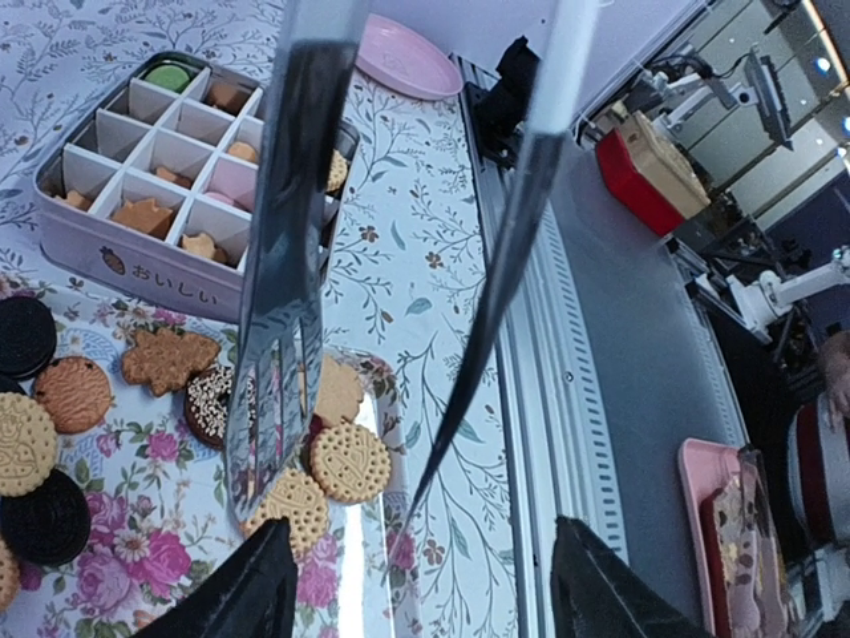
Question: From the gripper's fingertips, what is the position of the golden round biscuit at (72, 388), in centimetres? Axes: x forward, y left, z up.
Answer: 8.4, 17.5, 1.4

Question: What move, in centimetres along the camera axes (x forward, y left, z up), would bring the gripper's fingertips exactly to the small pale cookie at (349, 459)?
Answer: 14.9, 4.0, -3.0

